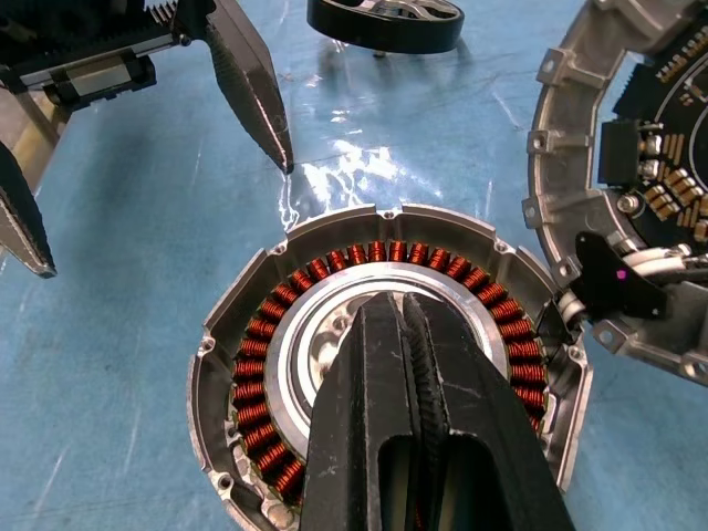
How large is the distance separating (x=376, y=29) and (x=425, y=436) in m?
0.197

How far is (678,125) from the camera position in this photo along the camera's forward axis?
0.282ft

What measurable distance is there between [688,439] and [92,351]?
18.3 cm

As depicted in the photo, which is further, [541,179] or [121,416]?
[121,416]

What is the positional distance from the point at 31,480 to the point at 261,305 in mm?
86

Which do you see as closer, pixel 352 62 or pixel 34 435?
pixel 34 435

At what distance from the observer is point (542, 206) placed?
0.353 feet

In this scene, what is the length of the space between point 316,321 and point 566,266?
6.4 centimetres

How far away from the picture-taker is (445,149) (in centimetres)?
19.5

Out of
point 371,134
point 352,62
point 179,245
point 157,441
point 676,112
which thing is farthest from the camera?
point 352,62

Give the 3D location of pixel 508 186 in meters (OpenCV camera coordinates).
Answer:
(0.065, -0.033, 0.176)

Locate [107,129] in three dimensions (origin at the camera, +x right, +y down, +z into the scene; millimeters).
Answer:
(-127, -74, 234)

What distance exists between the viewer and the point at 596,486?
0.365ft

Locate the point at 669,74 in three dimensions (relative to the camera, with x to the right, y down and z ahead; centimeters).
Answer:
(6.4, -3.8, 8.6)

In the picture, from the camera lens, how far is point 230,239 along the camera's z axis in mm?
176

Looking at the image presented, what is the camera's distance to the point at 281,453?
0.329 feet

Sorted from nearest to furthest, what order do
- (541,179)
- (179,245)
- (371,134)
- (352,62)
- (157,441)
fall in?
1. (541,179)
2. (157,441)
3. (179,245)
4. (371,134)
5. (352,62)

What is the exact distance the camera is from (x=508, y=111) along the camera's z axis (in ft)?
0.678

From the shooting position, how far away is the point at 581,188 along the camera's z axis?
0.330 ft

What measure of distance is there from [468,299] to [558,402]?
0.107 ft

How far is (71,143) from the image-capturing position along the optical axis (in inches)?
9.10

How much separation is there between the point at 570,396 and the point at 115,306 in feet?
0.495

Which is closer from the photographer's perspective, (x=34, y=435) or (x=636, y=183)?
(x=636, y=183)
